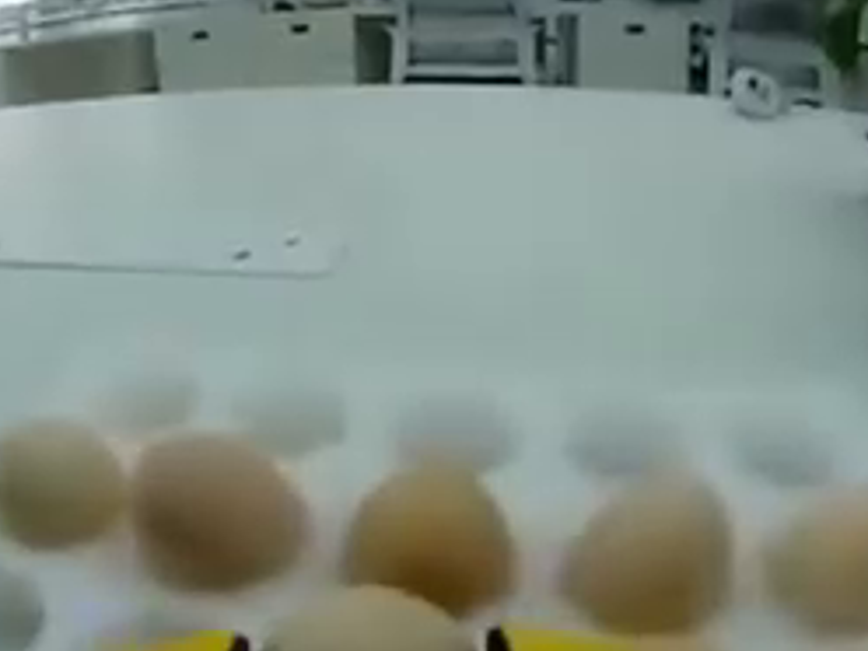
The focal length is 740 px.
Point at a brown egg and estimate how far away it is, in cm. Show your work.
Position in the image: (425, 537)
Opposite edges: (358, 508), (512, 557)
Size in pixels = √((512 - 358)² + (557 - 508)²) = 162 px
Physical size ≈ 3.7 cm
Depth = focal length × physical size / size in pixels = 740 × 3.7 / 162 = 16.9 cm
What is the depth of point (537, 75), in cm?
249.0
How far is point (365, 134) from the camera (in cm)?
69.8
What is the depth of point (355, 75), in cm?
247.6
